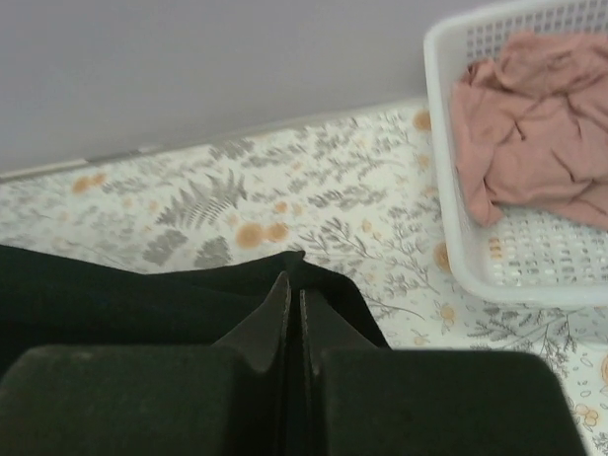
Given pixel (89, 126) and pixel (586, 312), the farther one from the lens is pixel (89, 126).
The depth of pixel (485, 342) is 387 mm.
Pixel (275, 225) and pixel (210, 171) differ in depth, and the closer of them is pixel (275, 225).
